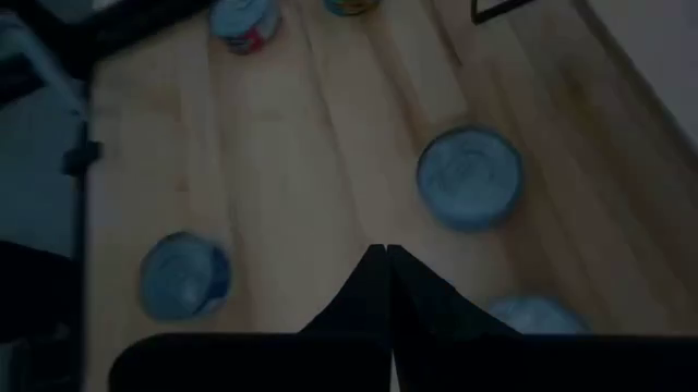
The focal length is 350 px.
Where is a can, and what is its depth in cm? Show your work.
Location: (245, 20)
Edge pixels: (211, 27), (277, 27)
Span in the image = 277 - 211 = 66 px
Actual span ≈ 8.3 cm
Depth = focal length × actual span / span in the image = 350 × 8.3 / 66 = 44.0 cm
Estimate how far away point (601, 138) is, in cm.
30.4
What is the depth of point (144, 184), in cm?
43.1
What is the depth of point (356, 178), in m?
0.36
